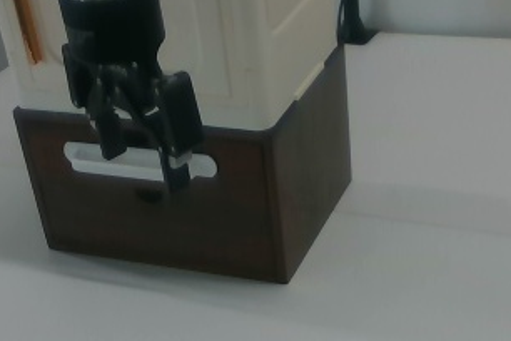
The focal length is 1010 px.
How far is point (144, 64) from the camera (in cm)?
76.5
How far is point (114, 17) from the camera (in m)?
0.74
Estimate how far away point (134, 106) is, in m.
0.78
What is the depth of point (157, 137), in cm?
78.7
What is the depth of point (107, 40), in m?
0.75
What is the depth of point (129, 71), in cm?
77.4
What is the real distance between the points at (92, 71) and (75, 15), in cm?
8.0
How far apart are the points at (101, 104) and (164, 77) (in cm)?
9.6
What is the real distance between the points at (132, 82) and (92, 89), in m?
0.06
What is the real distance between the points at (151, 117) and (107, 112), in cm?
8.8
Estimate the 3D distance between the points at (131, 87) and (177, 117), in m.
0.05
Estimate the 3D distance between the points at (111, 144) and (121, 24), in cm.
15.3
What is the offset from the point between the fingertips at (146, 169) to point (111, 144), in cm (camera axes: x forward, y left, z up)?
2.2, 3.2, 2.3
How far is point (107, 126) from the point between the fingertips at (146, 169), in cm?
5.2
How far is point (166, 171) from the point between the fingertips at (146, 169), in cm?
5.3
